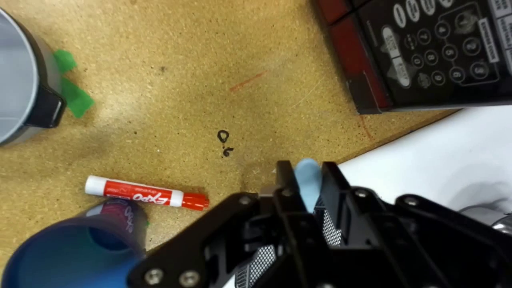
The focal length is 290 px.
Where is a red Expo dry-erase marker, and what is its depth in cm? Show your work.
Location: (145, 193)
Opposite edges: (85, 184), (208, 202)
Span in the image = √((208 - 85)² + (202 - 184)²) = 124 px
Real span ≈ 11.7 cm
Distance = focal length × real span / span in the image = 290 × 11.7 / 124 = 27.4 cm
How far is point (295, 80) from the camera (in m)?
0.33
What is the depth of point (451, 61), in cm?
21.6
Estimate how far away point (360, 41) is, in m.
0.29
